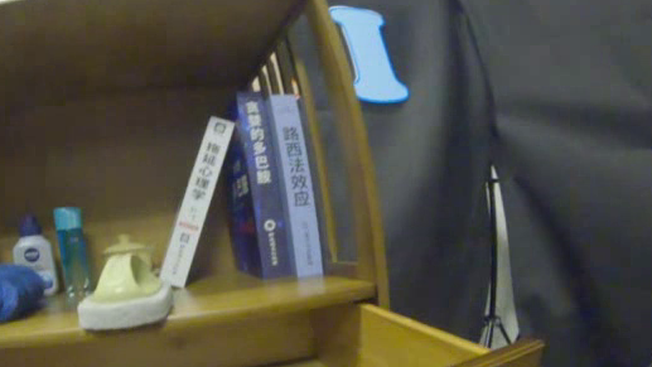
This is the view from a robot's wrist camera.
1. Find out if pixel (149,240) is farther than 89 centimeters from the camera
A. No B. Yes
A. No
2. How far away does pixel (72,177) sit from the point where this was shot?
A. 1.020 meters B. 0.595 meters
B. 0.595 meters
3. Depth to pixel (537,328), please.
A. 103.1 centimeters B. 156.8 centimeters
A. 103.1 centimeters
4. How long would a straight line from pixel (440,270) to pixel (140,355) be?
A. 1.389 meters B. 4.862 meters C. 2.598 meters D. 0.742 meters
D. 0.742 meters
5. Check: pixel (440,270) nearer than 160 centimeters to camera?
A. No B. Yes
B. Yes
